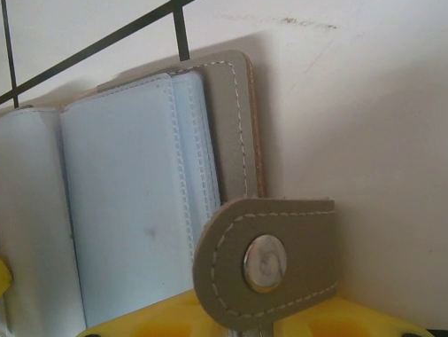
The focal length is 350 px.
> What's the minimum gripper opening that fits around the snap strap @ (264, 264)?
2.4 centimeters
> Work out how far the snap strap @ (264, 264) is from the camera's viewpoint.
6.4 centimeters
